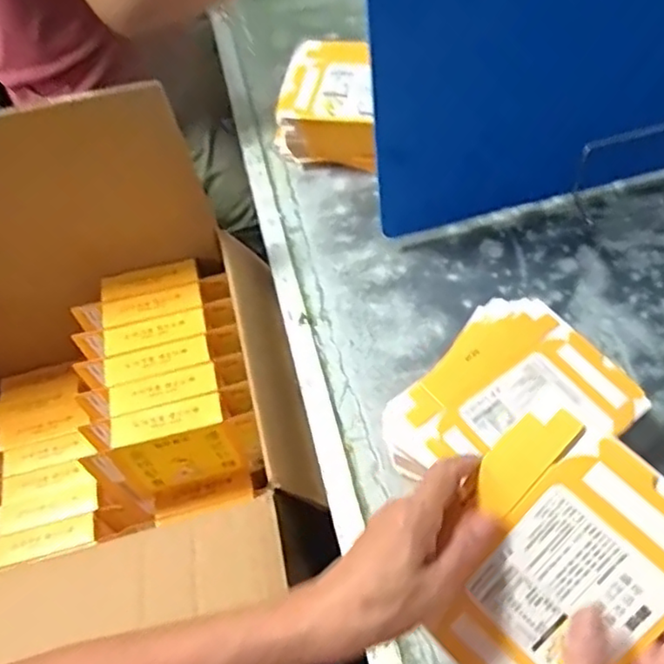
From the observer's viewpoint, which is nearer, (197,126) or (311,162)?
(311,162)

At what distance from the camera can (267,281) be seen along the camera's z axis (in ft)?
2.349

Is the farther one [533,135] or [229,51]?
[229,51]

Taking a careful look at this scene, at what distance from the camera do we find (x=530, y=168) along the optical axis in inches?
27.12

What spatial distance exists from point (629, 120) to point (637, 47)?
72 millimetres

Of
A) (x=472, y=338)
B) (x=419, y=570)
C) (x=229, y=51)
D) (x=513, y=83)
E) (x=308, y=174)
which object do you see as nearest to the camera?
(x=419, y=570)

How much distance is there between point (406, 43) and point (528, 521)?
1.320 feet

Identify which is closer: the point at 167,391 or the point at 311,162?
the point at 167,391

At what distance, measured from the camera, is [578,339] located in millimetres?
528

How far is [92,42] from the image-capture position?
36.29 inches

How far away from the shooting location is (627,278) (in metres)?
0.660

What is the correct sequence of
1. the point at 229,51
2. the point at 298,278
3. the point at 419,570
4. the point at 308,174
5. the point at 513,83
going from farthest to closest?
1. the point at 229,51
2. the point at 308,174
3. the point at 298,278
4. the point at 513,83
5. the point at 419,570

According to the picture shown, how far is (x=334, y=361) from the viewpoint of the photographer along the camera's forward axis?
64.7 centimetres

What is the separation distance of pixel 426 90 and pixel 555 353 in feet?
0.870

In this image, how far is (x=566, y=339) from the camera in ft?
1.737

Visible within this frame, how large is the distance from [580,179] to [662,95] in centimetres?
11.4

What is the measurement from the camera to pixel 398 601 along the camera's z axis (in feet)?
1.061

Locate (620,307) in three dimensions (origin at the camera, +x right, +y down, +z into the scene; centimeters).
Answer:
(30.3, -2.5, 63.8)

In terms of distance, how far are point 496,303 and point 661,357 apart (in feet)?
0.581

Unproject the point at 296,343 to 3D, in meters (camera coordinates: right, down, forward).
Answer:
(-0.034, 0.014, 0.664)

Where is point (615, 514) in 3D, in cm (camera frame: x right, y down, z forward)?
(16.2, 10.4, 33.4)

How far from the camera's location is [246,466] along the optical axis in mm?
693

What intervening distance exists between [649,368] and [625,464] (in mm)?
291
